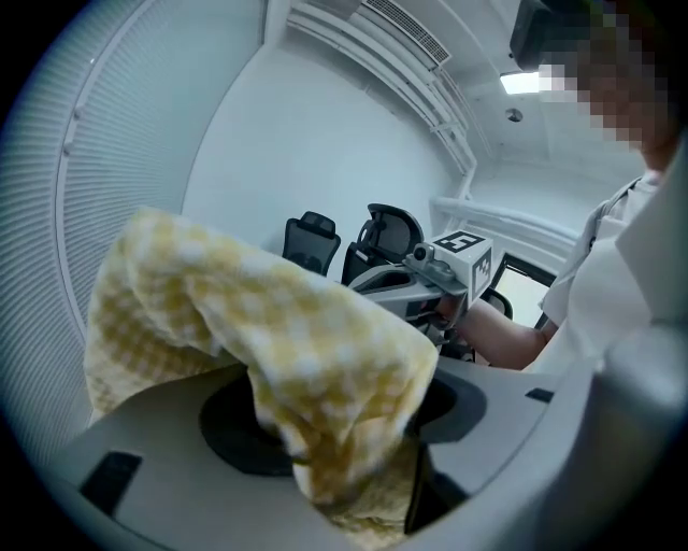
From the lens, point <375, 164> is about 169 centimeters away.
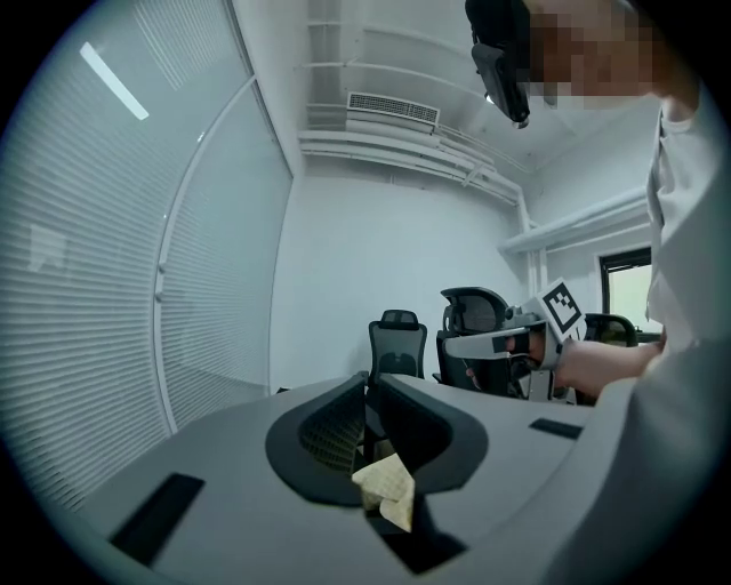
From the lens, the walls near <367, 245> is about 187 centimeters away.
